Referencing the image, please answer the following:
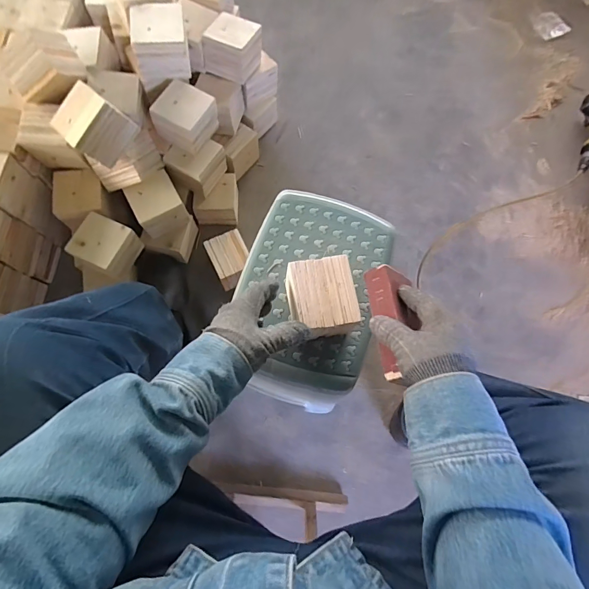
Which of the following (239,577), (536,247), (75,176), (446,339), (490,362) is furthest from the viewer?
(536,247)

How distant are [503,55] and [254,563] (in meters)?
1.410

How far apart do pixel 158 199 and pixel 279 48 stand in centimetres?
67.1

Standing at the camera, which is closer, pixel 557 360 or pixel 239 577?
pixel 239 577

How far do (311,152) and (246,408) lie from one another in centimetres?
67.1

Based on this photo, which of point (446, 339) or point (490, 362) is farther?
point (490, 362)

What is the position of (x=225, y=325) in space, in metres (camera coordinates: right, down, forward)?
(-0.077, 0.035, 0.417)

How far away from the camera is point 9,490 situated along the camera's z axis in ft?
0.891

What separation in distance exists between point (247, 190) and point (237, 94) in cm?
21.8

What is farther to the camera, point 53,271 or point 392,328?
point 53,271

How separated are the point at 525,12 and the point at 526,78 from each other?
0.262 meters

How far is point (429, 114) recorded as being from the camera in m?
1.054

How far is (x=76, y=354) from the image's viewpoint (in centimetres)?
40.0

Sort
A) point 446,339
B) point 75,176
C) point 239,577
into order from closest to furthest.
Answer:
point 239,577, point 446,339, point 75,176

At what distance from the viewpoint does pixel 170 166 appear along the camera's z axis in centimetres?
82.4

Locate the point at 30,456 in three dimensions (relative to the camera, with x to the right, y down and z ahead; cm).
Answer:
(-20.8, 12.7, 29.5)

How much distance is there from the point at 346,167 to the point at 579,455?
32.34 inches

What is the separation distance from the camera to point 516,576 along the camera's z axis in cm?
27.9

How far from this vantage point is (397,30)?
3.785 feet

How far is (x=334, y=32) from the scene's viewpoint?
1.157m

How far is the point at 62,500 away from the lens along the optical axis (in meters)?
0.275

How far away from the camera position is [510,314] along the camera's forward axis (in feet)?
2.959

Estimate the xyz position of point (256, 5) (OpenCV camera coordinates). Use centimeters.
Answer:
(-12.0, -91.4, 119.0)
